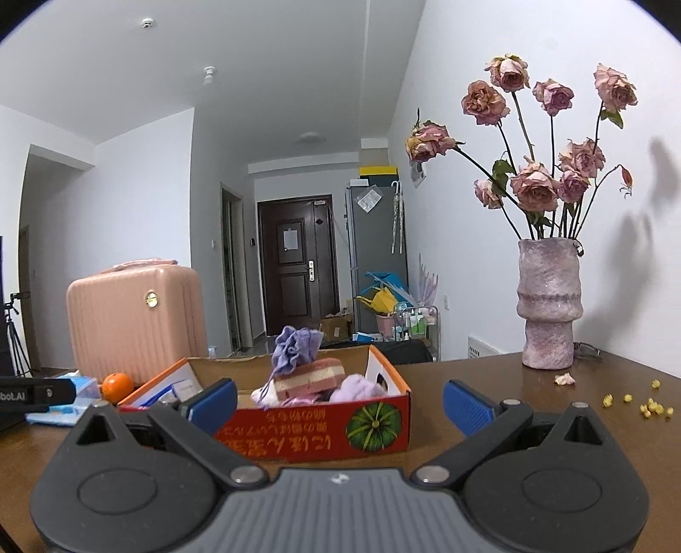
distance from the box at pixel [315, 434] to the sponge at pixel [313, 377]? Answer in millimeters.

The distance of the box at pixel [315, 434] from the sponge at pixel [313, 377] is about 64 mm.

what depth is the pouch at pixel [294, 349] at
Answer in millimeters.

From the lens, the pouch at pixel [294, 349] is about 336 mm away.

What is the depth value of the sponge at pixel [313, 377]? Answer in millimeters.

Along the camera's viewing axis, the sponge at pixel [313, 377] is 338 mm out.

